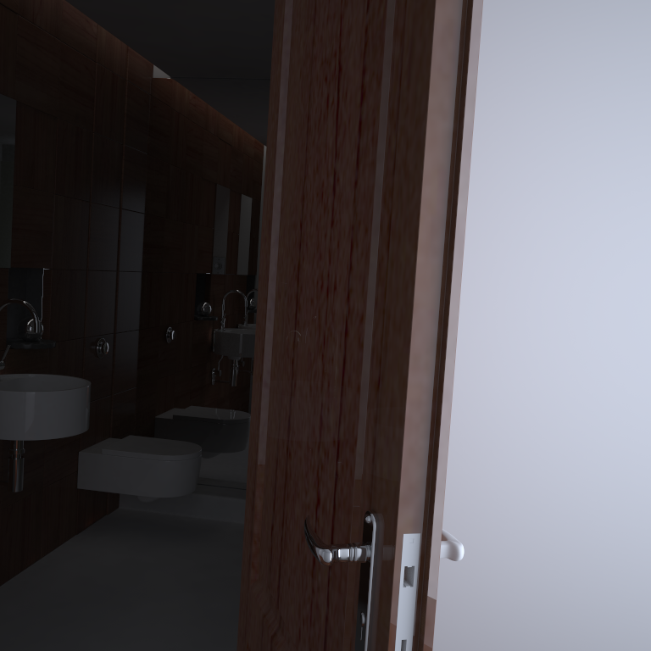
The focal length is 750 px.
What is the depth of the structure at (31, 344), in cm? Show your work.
Opposite edges: (7, 344), (55, 345)
Actual size ≈ 19.4 cm
Size in pixels = √((55 − 7)² + (345 − 344)²) = 48 px
Depth = focal length × actual size / size in pixels = 750 × 19.4 / 48 = 303.1 cm
